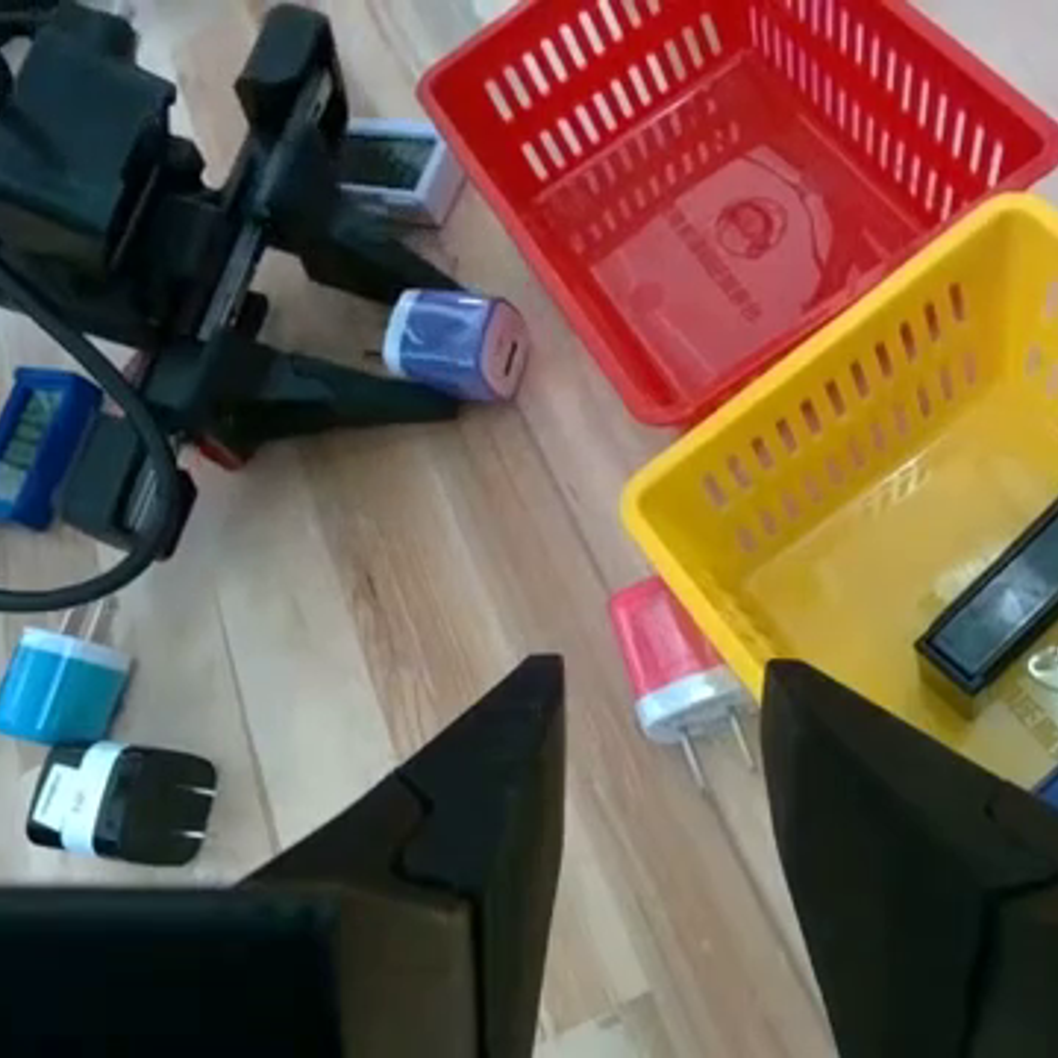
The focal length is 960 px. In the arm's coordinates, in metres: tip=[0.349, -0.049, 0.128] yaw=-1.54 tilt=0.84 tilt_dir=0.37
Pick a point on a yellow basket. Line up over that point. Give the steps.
Yellow basket: at (821, 515)
Going straight down, the gripper lands at: (824, 832)
Offset right in the picture ≈ 0.008 m
Offset up in the picture ≈ 0.079 m
Picture right, in the arm's axes = (cos(yaw), sin(yaw)) = (cos(-1.54), sin(-1.54)) = (0.031, -1.000)
Picture up, in the arm's axes = (-sin(yaw), cos(yaw)) = (1.000, 0.031)
Move = offset right · picture right + offset up · picture up = 0.008 · (0.031, -1.000) + 0.079 · (1.000, 0.031) = (0.079, -0.006) m
Goal = tip + move = (0.349, -0.049) + (0.079, -0.006) = (0.428, -0.055) m
Length of the move = √(0.079² + (-0.006)²) = 0.079 m
Lined up to begin with (within 0.02 m)? 0.079 ≥ 0.02, so no
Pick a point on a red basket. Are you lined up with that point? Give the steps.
Red basket: at (724, 148)
Going straight down, the gripper lands at: (824, 832)
Offset right in the picture ≈ -0.009 m
Offset up in the picture ≈ 0.214 m
Picture right, in the arm's axes = (cos(yaw), sin(yaw)) = (cos(-1.54), sin(-1.54)) = (0.031, -1.000)
Picture up, in the arm's axes = (-sin(yaw), cos(yaw)) = (1.000, 0.031)
Move = offset right · picture right + offset up · picture up = -0.009 · (0.031, -1.000) + 0.214 · (1.000, 0.031) = (0.214, 0.016) m
Goal = tip + move = (0.349, -0.049) + (0.214, 0.016) = (0.563, -0.033) m
Length of the move = √(0.214² + 0.016²) = 0.215 m
Lined up (within 0.02 m)? 0.215 ≥ 0.02, so no
